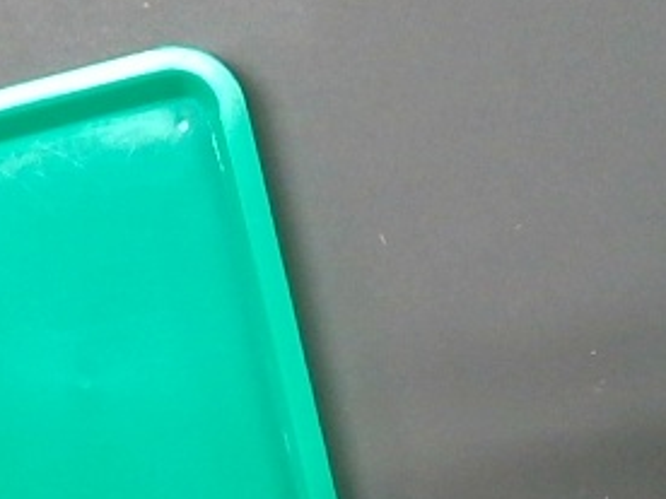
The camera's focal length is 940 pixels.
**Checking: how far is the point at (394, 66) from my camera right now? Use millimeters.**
511mm.

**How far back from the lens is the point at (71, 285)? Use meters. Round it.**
0.53m.

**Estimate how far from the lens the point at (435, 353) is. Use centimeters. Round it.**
53cm.

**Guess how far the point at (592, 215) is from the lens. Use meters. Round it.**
0.52m.

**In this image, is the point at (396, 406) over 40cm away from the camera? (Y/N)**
Y.

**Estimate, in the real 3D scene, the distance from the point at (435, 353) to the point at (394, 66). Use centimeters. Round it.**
16cm.

